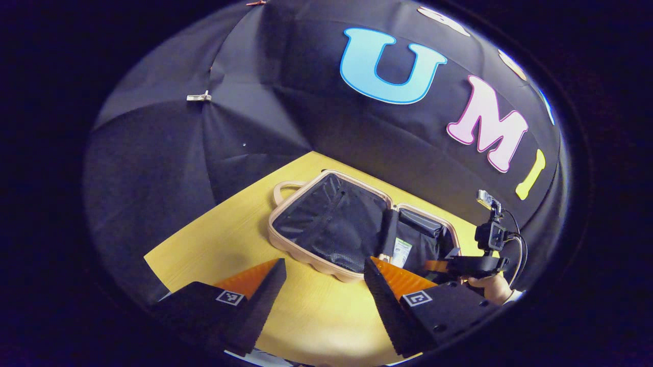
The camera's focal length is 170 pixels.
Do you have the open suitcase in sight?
yes

